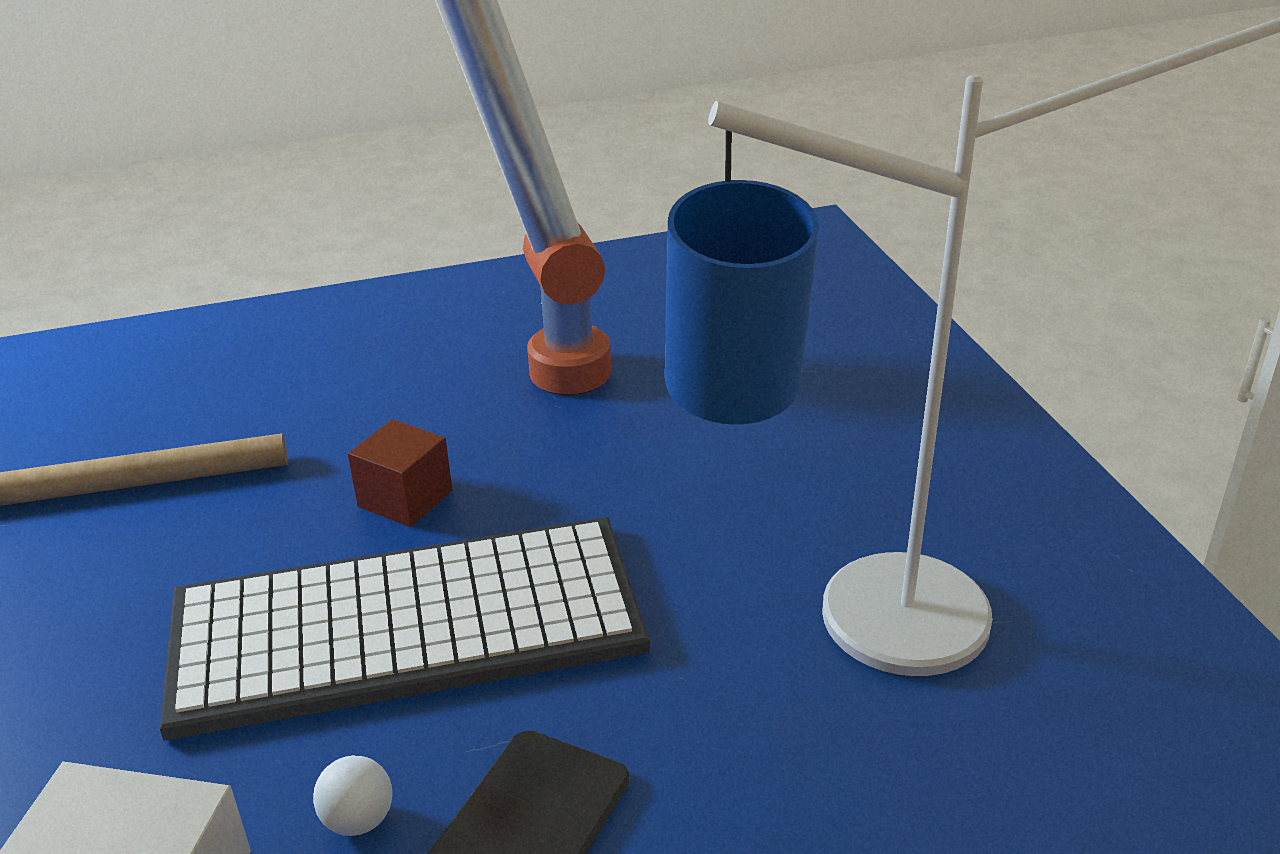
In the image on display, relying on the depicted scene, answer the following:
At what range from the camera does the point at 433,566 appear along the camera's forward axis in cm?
87.9

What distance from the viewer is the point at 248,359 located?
1139 mm

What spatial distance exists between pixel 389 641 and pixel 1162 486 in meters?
1.77

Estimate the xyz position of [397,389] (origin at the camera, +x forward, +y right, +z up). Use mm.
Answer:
(1093, -205, 32)

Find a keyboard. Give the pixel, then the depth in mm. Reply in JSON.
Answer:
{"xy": [396, 626], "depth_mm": 832}

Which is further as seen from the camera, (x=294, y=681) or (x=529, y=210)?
(x=529, y=210)

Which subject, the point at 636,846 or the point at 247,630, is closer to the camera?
the point at 636,846

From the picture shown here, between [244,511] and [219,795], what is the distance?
32.4cm

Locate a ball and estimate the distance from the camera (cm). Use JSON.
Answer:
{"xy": [352, 795], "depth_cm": 69.5}

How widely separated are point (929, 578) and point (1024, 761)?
148 mm

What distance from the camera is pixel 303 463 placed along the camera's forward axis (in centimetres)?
100.9

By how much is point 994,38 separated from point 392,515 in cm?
367.4

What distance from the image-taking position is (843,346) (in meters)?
1.13

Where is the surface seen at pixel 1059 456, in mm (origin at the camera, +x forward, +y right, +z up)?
(994, 323, -23)

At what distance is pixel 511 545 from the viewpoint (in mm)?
896

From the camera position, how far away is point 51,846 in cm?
65.0

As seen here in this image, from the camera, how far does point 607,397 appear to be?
3.530ft

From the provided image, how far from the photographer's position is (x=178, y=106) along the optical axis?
3.46 m

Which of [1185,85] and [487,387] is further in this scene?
[1185,85]
